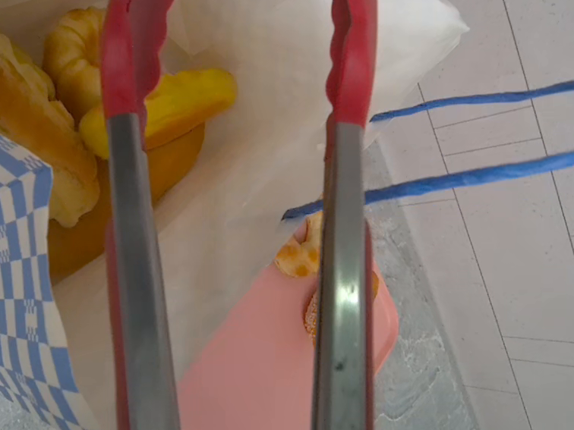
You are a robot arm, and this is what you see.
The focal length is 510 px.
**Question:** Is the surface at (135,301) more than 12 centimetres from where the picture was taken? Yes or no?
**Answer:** No

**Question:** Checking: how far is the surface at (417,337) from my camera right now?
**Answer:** That's 74.4 centimetres.

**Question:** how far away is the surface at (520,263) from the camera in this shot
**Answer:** Somewhere near 70.1 centimetres.

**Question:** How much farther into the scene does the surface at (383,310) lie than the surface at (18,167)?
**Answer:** The surface at (383,310) is farther by 55.3 centimetres.

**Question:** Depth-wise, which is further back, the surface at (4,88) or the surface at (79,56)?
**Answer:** The more distant is the surface at (79,56).

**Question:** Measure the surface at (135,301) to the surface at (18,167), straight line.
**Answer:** roughly 7.0 centimetres

